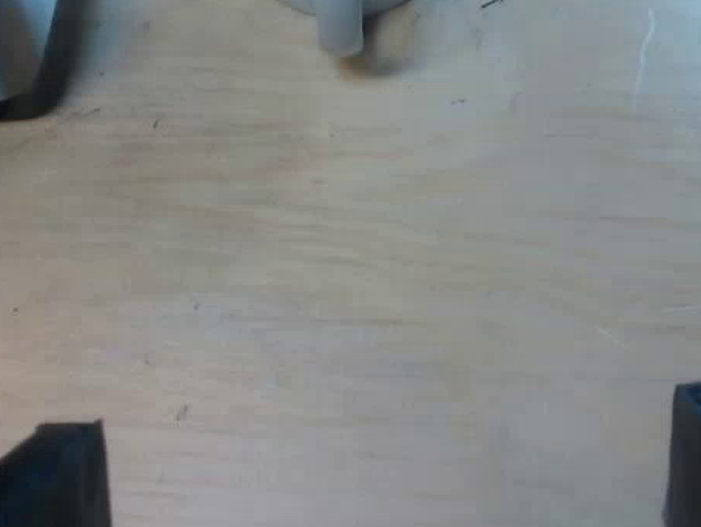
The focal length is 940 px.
[INFO] depth to the spot at pixel (453, 26): 36.7 cm
[INFO] the spot at pixel (224, 486) depth value: 28.1 cm
[INFO] nearest to cam (the spot at pixel (399, 436)|the spot at pixel (412, 171)): the spot at pixel (399, 436)
[INFO] depth separation the spot at pixel (108, 444) to the spot at pixel (550, 147): 4.5 cm
[INFO] range to the spot at pixel (655, 154): 33.0 cm
[INFO] the spot at pixel (655, 154) to the spot at pixel (453, 26) straight line: 9.4 cm
